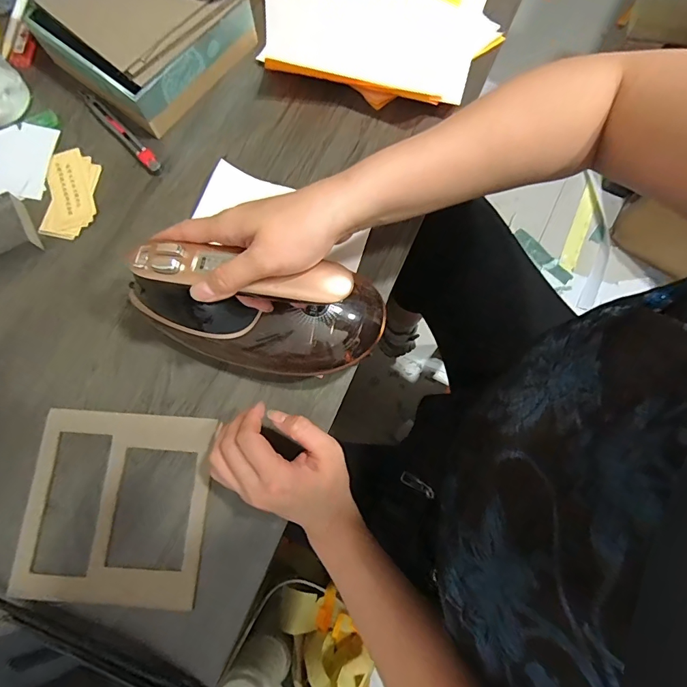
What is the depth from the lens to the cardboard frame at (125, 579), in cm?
39.4
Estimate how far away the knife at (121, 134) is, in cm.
48.8
